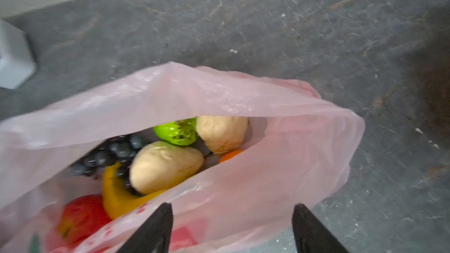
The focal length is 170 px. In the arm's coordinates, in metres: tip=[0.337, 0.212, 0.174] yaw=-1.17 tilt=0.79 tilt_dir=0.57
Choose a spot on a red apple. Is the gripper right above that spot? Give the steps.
Red apple: at (84, 217)
Going straight down, the gripper lands at: (250, 185)
Gap right in the picture ≈ -0.206 m
Gap up in the picture ≈ -0.033 m
Picture right, in the arm's axes = (cos(yaw), sin(yaw)) = (cos(-1.17), sin(-1.17)) = (0.390, -0.921)
Picture up, in the arm's axes = (-sin(yaw), cos(yaw)) = (0.921, 0.390)
Move = gap right · picture right + gap up · picture up = -0.206 · (0.390, -0.921) + (-0.033) · (0.921, 0.390) = (-0.111, 0.177) m
New position = tip + move = (0.337, 0.212) + (-0.111, 0.177) = (0.226, 0.389) m
Length of the move = √((-0.111)² + 0.177²) = 0.209 m
Lined up (within 0.02 m)? 0.209 ≥ 0.02, so no
